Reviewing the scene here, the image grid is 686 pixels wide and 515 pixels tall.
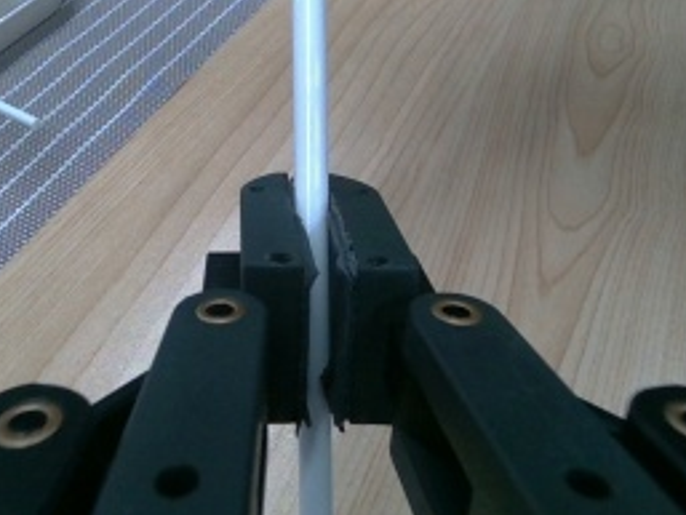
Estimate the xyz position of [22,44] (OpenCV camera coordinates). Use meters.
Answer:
(-0.153, -0.102, 0.254)

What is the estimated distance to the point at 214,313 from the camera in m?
0.08

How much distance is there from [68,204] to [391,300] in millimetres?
167

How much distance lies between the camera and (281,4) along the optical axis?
0.952 feet

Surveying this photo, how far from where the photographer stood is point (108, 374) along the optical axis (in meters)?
0.17

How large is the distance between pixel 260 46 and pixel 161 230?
0.12 meters

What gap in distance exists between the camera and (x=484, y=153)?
0.802ft

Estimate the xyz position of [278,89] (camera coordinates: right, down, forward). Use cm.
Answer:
(-2.9, -7.5, 25.4)

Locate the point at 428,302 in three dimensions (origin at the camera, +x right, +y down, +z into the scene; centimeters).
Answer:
(1.1, 0.6, 8.2)

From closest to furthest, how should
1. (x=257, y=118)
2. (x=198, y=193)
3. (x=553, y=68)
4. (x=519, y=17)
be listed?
(x=198, y=193) < (x=257, y=118) < (x=553, y=68) < (x=519, y=17)

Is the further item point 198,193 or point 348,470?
point 198,193

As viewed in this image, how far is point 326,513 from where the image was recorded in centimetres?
9.9

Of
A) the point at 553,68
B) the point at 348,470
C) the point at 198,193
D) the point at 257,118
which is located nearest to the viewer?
the point at 348,470

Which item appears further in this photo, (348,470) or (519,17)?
(519,17)

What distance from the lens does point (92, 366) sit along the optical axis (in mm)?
174

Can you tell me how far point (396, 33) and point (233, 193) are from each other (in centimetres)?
12.8

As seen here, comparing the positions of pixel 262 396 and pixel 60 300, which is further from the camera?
pixel 60 300

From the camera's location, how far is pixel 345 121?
0.809 ft

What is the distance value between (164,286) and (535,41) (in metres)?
0.21

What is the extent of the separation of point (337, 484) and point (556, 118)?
180mm

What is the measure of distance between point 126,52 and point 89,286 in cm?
12.8

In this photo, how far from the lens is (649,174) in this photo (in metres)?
0.25

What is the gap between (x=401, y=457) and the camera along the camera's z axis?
8.3 cm
